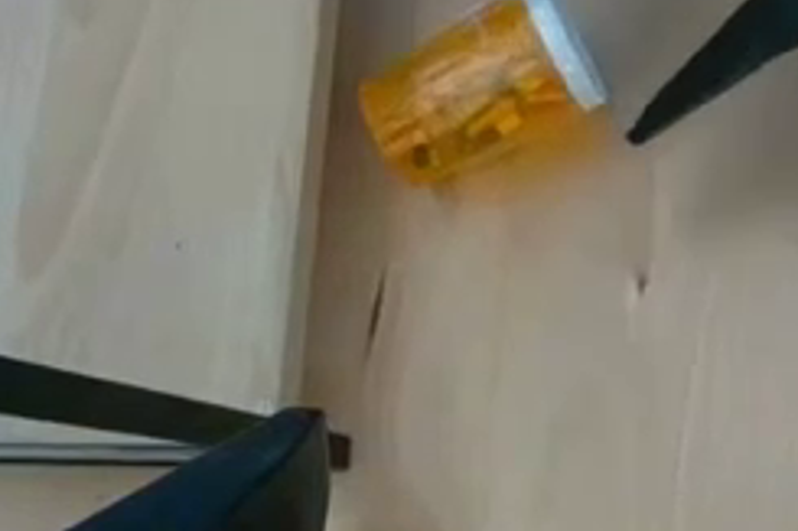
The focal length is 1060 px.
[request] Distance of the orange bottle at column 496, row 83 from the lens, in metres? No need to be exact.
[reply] It's about 0.31 metres away.
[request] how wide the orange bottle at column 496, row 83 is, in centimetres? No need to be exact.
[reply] 4 centimetres wide.
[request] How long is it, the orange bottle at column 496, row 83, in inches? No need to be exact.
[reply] Around 3 inches long.
